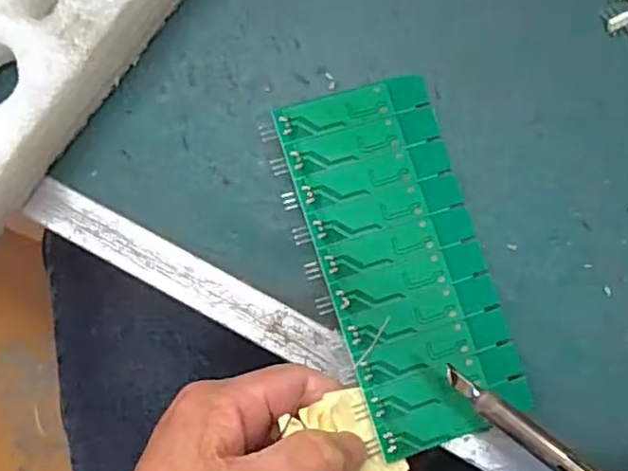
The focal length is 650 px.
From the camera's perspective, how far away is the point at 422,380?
247mm

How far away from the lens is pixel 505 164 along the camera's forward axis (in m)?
0.268

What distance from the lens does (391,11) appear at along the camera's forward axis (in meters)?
0.275

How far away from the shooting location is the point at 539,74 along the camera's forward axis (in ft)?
0.894

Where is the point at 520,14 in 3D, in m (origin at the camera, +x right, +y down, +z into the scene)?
(0.081, -0.087, 0.274)

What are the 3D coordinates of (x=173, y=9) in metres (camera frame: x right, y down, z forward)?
(-0.059, -0.093, 0.275)

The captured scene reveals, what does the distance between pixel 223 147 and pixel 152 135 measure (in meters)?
0.031

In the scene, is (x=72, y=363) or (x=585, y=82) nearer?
(x=585, y=82)

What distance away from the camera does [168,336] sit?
1.246 ft

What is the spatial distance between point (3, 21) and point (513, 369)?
23.6cm

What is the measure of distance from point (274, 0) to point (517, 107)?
10.8 centimetres

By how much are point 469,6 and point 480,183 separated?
0.072m

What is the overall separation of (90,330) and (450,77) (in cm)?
24.7

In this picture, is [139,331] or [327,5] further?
[139,331]

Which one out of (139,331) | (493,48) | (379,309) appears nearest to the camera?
(379,309)

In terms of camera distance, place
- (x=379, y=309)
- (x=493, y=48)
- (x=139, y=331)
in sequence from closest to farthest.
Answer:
1. (x=379, y=309)
2. (x=493, y=48)
3. (x=139, y=331)

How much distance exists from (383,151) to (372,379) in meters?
0.089

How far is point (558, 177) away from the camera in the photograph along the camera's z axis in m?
0.267

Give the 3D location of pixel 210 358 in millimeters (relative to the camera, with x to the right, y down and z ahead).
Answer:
(-62, 74, 382)

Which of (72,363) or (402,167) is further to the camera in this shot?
(72,363)

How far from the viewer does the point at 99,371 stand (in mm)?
378

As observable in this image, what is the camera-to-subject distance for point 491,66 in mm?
273

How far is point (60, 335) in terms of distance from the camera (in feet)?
1.293
